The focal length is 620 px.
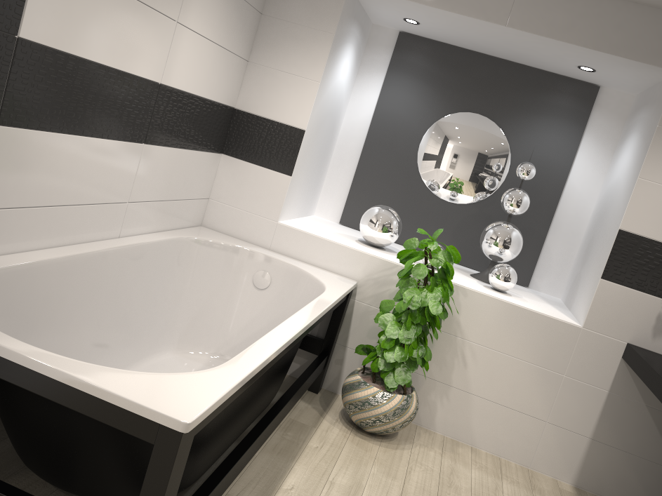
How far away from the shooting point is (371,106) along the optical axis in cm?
430

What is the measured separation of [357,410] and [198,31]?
2024 mm

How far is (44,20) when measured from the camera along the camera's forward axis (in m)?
1.98

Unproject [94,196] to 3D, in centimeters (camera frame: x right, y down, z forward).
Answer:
(-98, -22, 259)

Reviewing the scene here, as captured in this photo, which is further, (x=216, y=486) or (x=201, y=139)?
(x=201, y=139)

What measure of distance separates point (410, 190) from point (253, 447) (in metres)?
2.39

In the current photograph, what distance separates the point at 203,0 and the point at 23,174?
1257mm

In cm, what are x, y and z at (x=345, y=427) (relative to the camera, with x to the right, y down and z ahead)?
(7, 93, 327)

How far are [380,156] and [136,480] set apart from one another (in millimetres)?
2850

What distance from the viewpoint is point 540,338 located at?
11.1 ft

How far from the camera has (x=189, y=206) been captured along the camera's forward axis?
350 centimetres

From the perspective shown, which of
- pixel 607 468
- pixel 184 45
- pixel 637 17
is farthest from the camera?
pixel 607 468

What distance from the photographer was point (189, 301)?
3447mm

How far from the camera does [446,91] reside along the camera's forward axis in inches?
163

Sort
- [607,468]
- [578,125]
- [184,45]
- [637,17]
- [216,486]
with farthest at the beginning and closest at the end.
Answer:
[578,125] → [607,468] → [637,17] → [184,45] → [216,486]

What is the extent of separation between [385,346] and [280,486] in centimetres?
91

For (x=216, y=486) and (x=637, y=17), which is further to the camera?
(x=637, y=17)

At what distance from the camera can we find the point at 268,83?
3580 millimetres

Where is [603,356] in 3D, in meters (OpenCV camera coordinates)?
(1.45, 0.58, 3.32)

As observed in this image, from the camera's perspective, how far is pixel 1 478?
212cm

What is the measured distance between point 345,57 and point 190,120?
1180mm

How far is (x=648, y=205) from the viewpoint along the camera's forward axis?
320cm

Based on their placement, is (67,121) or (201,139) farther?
(201,139)
